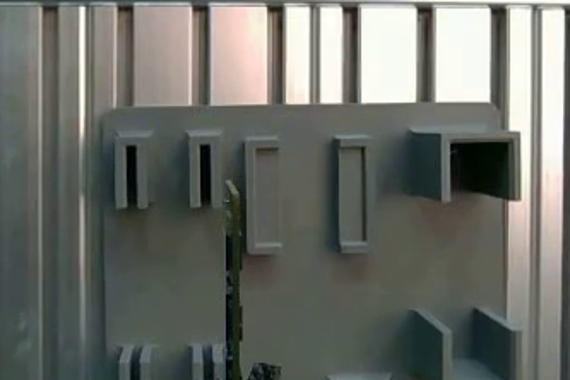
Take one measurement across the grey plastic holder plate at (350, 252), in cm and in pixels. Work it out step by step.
True span ~ 20.8 cm
Opposite edges: (104, 279), (503, 290)
Span in pixels = sqrt((503 - 104)**2 + (290 - 279)**2) = 399 px
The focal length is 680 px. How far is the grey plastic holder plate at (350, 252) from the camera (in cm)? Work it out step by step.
Distance = focal length * true span / span in pixels = 680 * 20.8 / 399 = 35.4 cm
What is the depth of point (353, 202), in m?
0.344
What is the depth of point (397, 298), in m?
0.352
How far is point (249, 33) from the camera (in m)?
0.356
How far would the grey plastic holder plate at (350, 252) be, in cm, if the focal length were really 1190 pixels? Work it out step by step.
Distance = focal length * true span / span in pixels = 1190 * 20.8 / 399 = 62.0 cm
